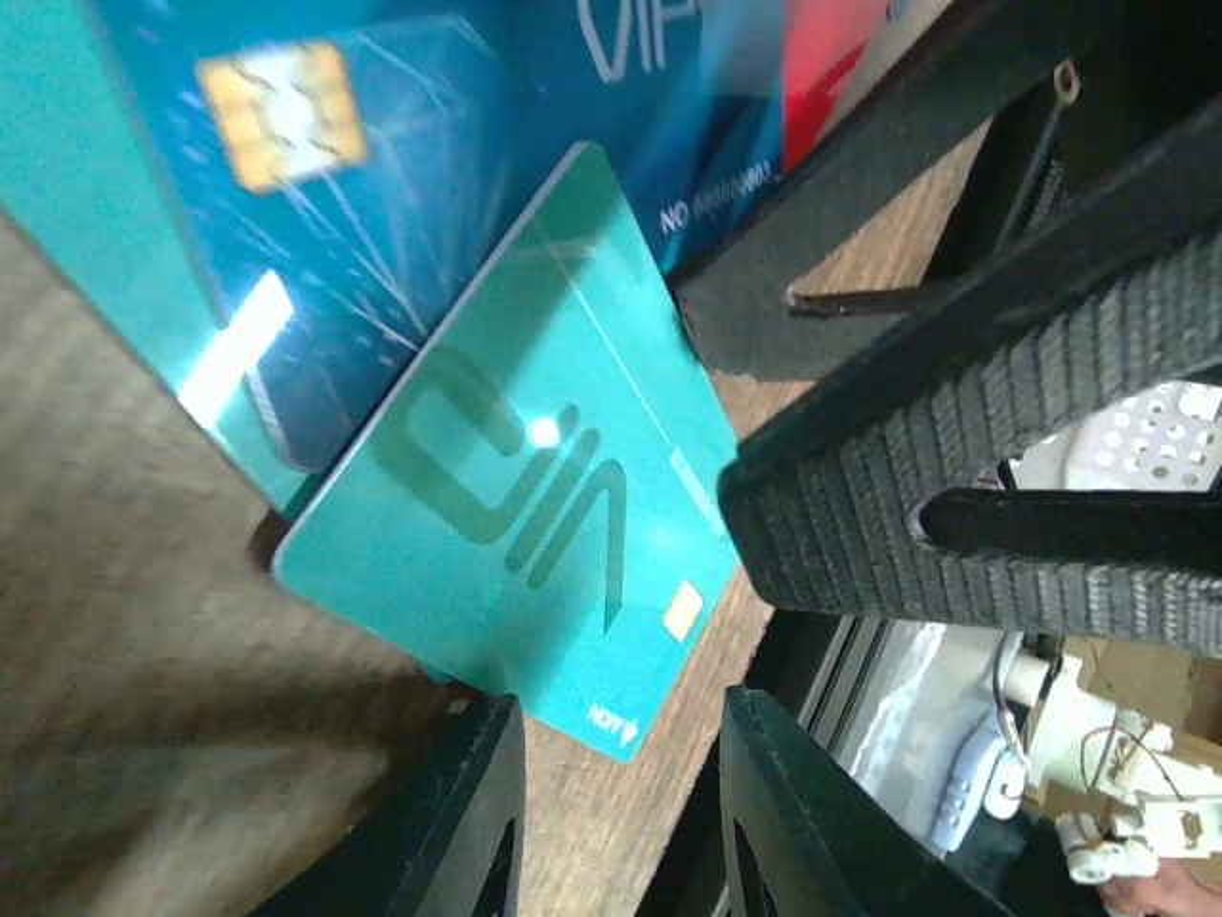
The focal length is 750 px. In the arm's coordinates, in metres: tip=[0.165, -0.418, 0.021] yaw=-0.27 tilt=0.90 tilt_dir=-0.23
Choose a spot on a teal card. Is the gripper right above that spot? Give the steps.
Teal card: pixel (514, 480)
Where the gripper would land: (544, 692)
Error right in the picture ≈ -0.004 m
Error up in the picture ≈ 0.034 m
Picture right, in the arm's axes = (cos(yaw), sin(yaw)) = (cos(-0.27), sin(-0.27)) = (0.964, -0.267)
Picture up, in the arm's axes = (-sin(yaw), cos(yaw)) = (0.267, 0.964)
Move = error right × picture right + error up × picture up = -0.004 × (0.964, -0.267) + 0.034 × (0.267, 0.964) = (0.005, 0.034) m
Goal = tip + move = (0.165, -0.418) + (0.005, 0.034) = (0.170, -0.384) m
Distance to move = √(0.005² + 0.034²) = 0.034 m
Lined up (within 0.02 m)? 0.034 ≥ 0.02, so no
